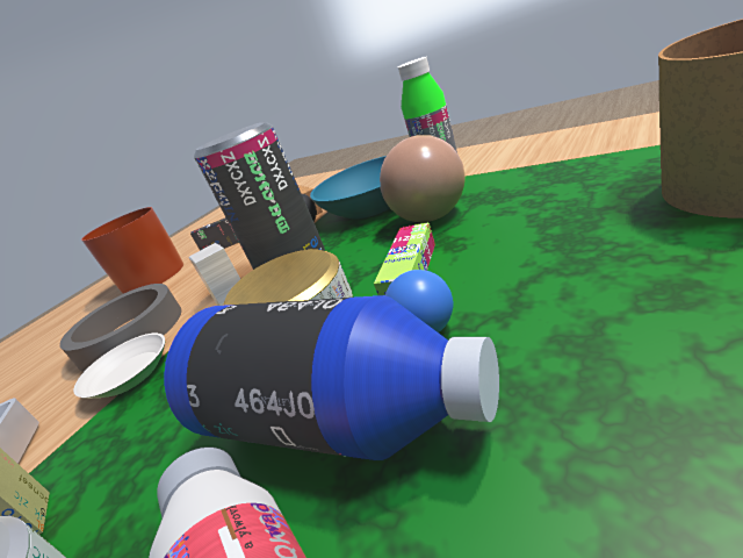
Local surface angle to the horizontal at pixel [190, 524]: 2 degrees
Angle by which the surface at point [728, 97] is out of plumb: 0 degrees
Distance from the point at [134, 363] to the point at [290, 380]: 228 millimeters
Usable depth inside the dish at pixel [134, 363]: 10 millimeters
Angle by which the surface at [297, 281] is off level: 0 degrees
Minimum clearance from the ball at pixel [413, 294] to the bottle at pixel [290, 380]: 18 millimeters
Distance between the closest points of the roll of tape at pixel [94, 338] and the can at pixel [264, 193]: 78 millimeters
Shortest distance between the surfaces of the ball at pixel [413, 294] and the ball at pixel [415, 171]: 108 millimeters
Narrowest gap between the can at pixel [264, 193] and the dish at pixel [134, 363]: 89 millimeters
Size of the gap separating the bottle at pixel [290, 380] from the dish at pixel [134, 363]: 104 millimeters
